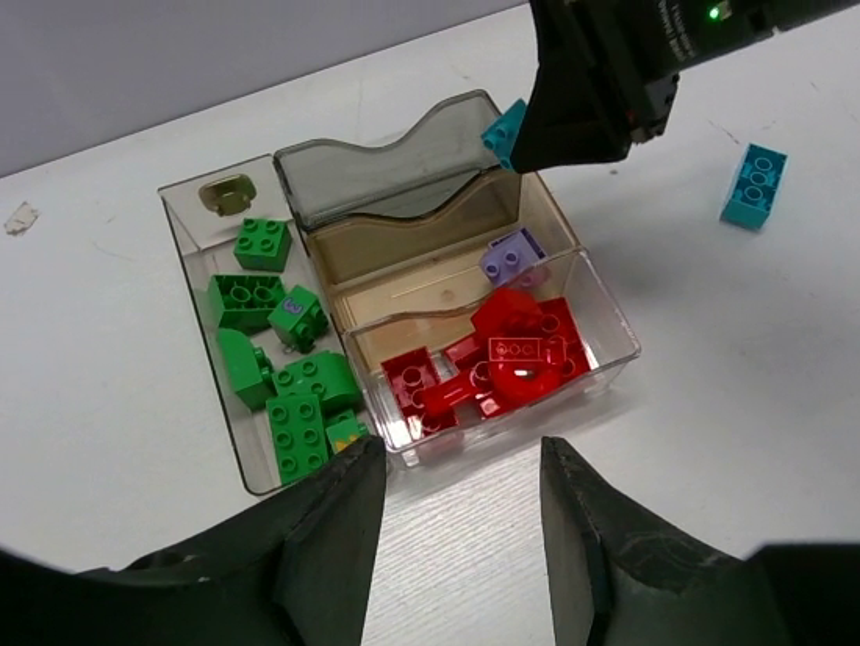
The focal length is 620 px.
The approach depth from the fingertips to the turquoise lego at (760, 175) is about 34.3 centimeters.
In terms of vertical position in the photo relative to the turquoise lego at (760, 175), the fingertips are further down.
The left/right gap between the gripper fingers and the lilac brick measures 2.6 centimeters to the right.
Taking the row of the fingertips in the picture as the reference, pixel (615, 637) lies below it.
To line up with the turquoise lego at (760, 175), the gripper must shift right.
